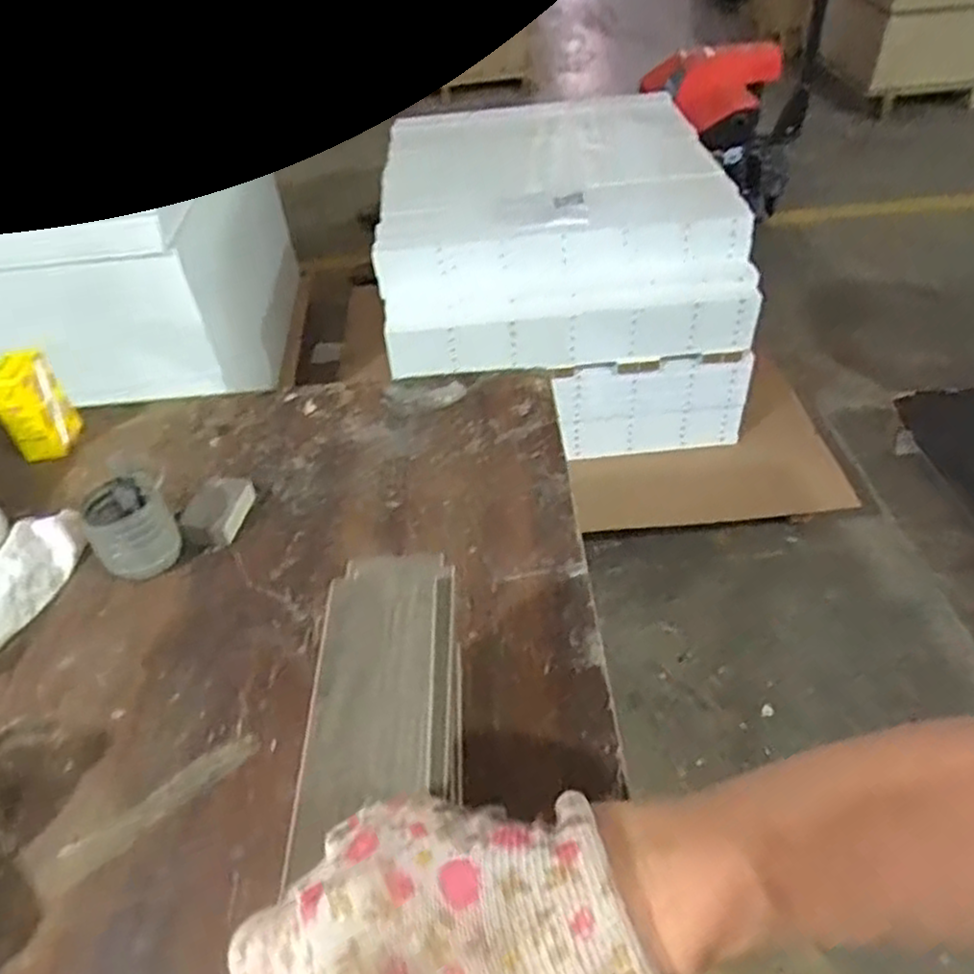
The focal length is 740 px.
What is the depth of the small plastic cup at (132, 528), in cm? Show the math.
Edges: (107, 480), (155, 576)
Actual span: about 10.0 cm
Span in the image = sqrt((155 - 107)^2 + (576 - 480)^2) = 107 px
Distance = focal length * actual span / span in the image = 740 * 10.0 / 107 = 69.2 cm
